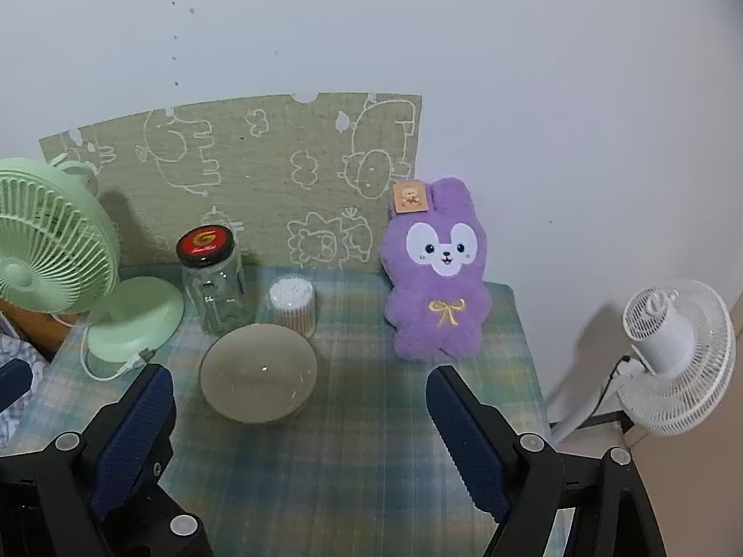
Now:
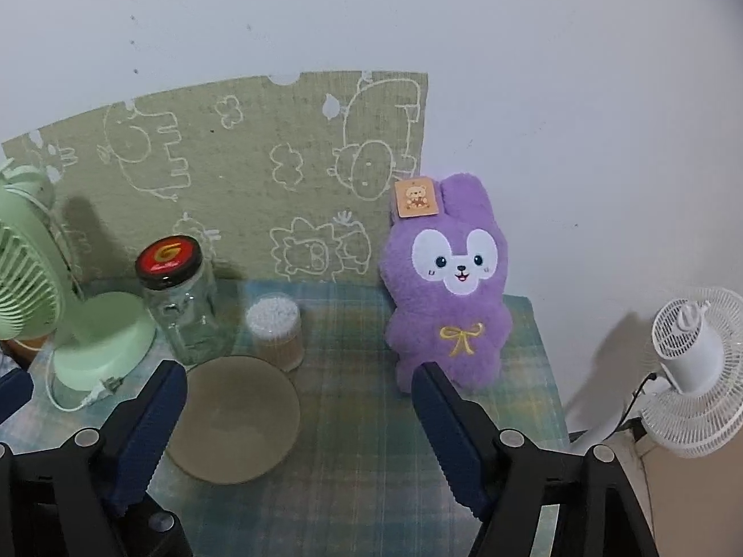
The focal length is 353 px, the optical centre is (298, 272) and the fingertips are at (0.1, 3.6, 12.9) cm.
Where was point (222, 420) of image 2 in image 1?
[250, 375]
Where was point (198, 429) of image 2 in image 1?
[229, 382]
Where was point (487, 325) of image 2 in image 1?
[468, 301]
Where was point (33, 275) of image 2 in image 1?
[95, 252]
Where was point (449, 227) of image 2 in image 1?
[437, 221]
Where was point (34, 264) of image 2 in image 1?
[96, 242]
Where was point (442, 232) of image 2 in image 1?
[431, 225]
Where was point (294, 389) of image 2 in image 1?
[312, 349]
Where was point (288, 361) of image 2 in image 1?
[303, 331]
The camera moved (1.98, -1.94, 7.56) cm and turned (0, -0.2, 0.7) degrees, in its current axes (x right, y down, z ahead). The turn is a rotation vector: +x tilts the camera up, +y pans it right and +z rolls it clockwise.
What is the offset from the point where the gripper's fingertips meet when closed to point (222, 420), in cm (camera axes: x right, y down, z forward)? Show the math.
Same point in image 1: (250, 375)
Lens distortion: too large to triangulate
Depth by eye ≈ 29.1 cm
Right of the camera ≈ -6.8 cm
Down from the camera ≈ 13.2 cm
From the fingertips = (right, down, depth) - fingertips = (-6.8, 13.2, 29.1) - (0.1, 3.6, 12.9) = (-6.9, 9.6, 16.2) cm
Between the fingers? no
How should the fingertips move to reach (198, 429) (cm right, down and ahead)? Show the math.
Same point in image 1: (229, 382)
Lens distortion: too large to triangulate
Depth by eye ≈ 28.1 cm
Right of the camera ≈ -8.9 cm
Down from the camera ≈ 13.9 cm
From the fingertips = (right, down, depth) - fingertips = (-8.9, 13.9, 28.1) - (0.1, 3.6, 12.9) = (-9.0, 10.3, 15.2) cm
Between the fingers? no
